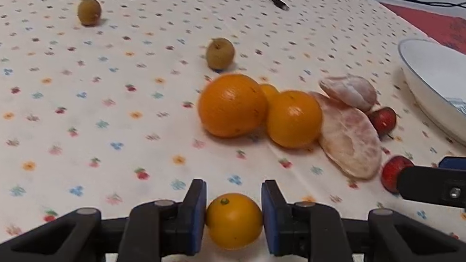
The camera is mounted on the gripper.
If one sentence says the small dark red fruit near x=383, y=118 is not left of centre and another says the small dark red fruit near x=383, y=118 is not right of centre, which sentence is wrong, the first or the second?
The second
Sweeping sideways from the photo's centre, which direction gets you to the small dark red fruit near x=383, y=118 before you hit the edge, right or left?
Right
